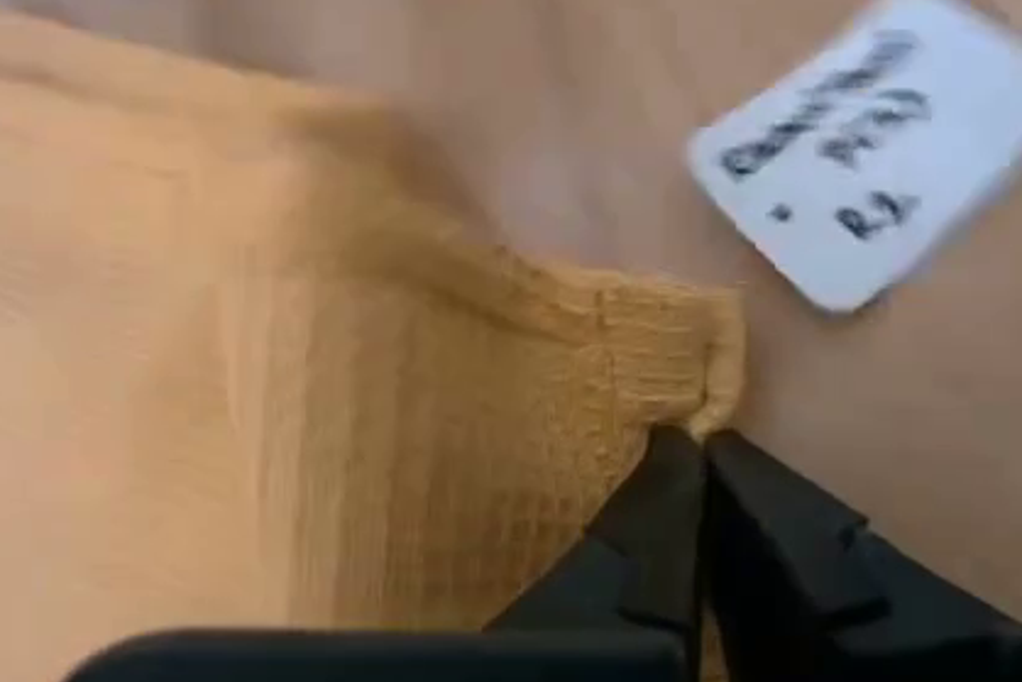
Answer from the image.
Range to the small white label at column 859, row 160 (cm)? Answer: 12.5 centimeters
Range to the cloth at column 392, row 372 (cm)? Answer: 11.2 centimeters
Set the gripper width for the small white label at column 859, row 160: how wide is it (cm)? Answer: 5.2 centimeters
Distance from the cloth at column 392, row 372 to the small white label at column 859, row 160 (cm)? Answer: 7.9 centimeters
